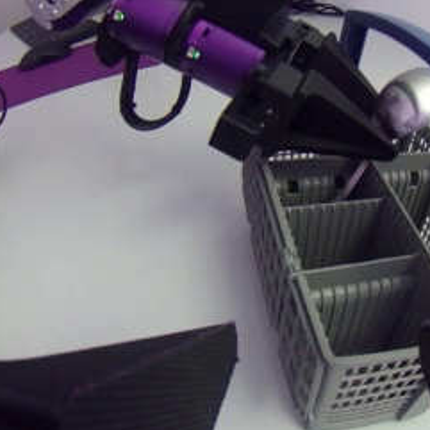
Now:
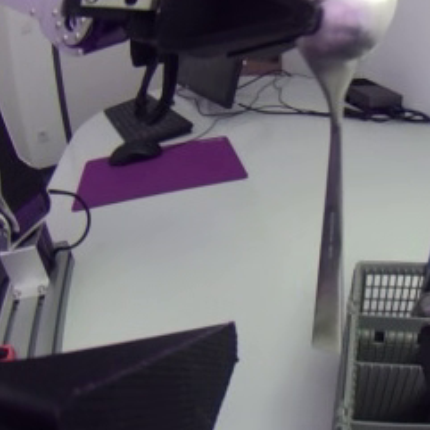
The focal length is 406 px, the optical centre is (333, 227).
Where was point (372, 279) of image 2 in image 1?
hidden
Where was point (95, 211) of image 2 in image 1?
[7, 113]
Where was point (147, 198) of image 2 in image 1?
[59, 93]
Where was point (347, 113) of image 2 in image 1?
hidden
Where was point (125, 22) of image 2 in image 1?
moved
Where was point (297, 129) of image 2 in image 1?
hidden
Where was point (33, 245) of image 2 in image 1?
out of view
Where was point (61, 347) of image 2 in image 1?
out of view
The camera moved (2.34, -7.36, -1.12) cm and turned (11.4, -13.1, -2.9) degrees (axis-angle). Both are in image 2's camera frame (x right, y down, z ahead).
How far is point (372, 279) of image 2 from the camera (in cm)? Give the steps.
Same point in image 1: hidden, so can't triangulate
Estimated depth: about 37.5 cm
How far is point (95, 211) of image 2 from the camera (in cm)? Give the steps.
Same point in image 1: (7, 113)
Lens distortion: too large to triangulate
Estimated depth: about 64.3 cm
